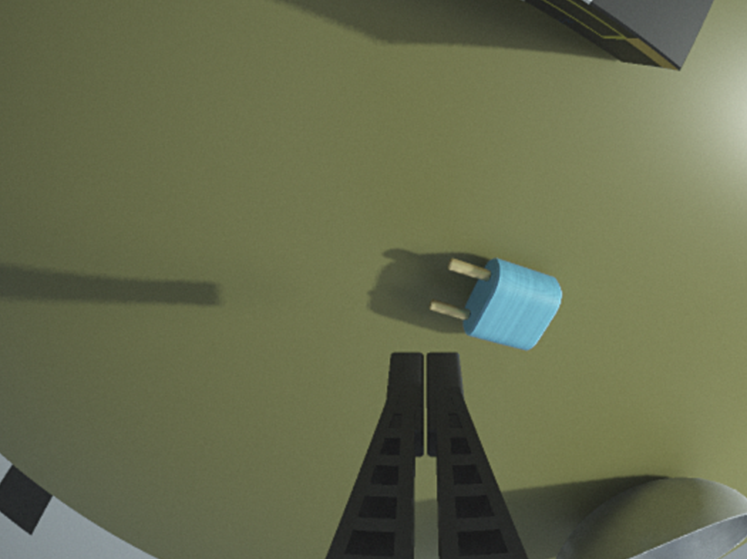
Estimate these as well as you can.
Query: If the end effector wanted to touch the spot at (73, 107), how should it shift along each of its own axes?
Result: left: 6.0in, up: 3.4in, forward: 1.6in
Query: would 0.46in of forward travel leave the gripper short of the charger at (505, 303)
Yes or no?
Result: yes
Query: How do I reposition the tool tip sideways and up or down so it's aimed at the charger at (505, 303)?
Result: right: 1.1in, up: 0.3in
Query: In which lateral direction, left or right, does the bowl at (645, 531) sit relative to the gripper?
Result: right
Query: How far is the fingertip position from the spot at (124, 44)?
Result: about 6.4in
Query: Find the depth of the bowl at (645, 531).
Result: about 7.1in
